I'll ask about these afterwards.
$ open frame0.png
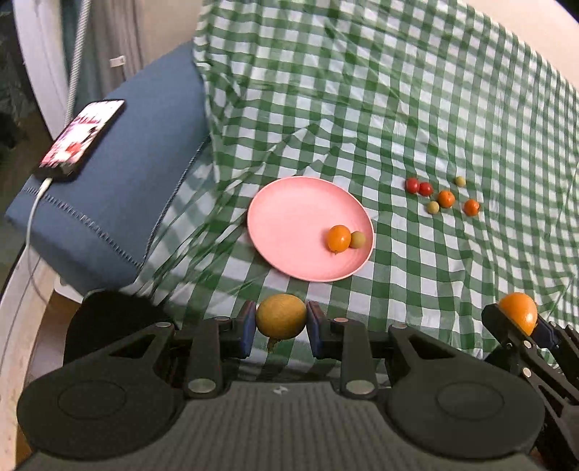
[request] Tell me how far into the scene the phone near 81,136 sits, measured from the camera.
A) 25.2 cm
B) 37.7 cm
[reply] A
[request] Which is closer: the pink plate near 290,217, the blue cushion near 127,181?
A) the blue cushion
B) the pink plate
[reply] A
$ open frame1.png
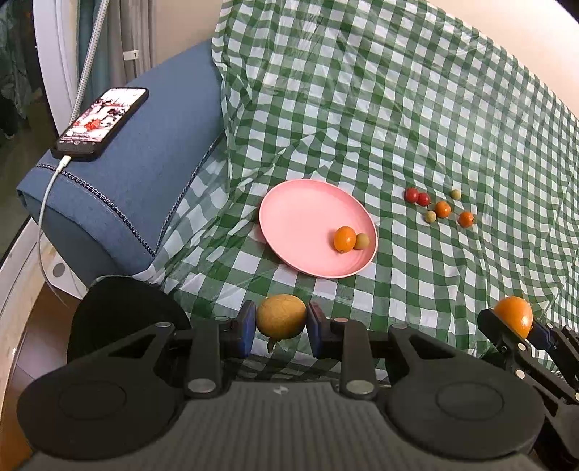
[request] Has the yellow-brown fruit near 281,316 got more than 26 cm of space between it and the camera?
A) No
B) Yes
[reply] A
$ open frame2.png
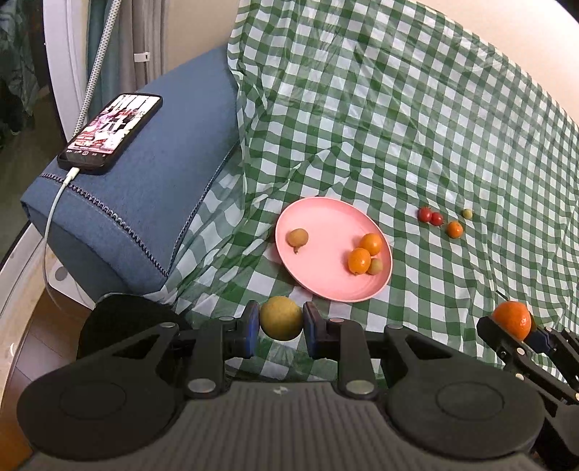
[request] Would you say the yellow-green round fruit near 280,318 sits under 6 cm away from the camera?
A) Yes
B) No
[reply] B
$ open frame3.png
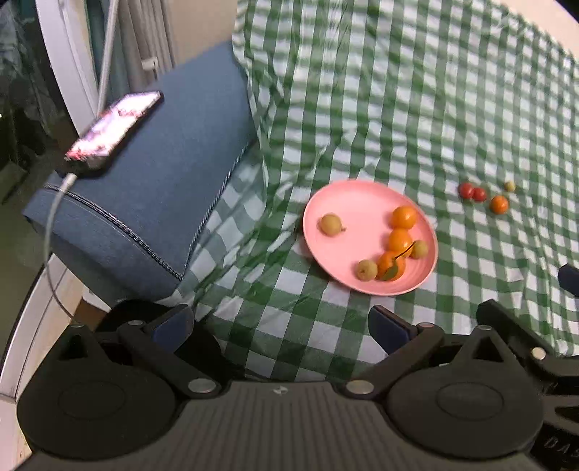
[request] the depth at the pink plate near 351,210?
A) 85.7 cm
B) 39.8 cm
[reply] B
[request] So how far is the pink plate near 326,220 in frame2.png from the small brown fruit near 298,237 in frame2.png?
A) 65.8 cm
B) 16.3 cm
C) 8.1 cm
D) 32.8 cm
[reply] C
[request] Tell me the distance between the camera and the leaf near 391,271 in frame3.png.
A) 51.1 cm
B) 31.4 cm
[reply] B
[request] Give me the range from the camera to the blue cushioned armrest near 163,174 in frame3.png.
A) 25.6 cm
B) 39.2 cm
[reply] A
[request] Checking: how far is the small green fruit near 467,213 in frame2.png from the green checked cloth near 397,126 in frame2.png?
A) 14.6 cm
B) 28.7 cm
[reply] B
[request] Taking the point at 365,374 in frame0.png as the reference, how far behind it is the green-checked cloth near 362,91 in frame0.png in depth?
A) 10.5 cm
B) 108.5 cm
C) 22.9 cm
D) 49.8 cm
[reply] D
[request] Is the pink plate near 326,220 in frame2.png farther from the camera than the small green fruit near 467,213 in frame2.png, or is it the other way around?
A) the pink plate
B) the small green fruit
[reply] B
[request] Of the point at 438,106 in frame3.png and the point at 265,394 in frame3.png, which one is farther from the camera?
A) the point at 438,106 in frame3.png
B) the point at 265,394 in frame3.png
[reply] A
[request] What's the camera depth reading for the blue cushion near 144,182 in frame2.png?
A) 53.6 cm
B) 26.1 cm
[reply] B
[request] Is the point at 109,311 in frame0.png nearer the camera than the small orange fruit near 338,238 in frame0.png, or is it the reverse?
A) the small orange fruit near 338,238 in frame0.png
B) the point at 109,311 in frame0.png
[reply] B
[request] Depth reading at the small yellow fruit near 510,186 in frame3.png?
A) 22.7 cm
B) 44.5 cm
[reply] B
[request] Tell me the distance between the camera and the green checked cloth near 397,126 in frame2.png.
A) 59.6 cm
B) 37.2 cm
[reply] A
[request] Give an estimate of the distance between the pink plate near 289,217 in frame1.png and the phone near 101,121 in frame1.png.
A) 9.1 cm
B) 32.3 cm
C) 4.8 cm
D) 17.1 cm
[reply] B
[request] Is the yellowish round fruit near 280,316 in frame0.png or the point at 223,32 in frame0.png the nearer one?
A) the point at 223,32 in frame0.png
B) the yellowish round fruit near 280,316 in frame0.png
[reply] B
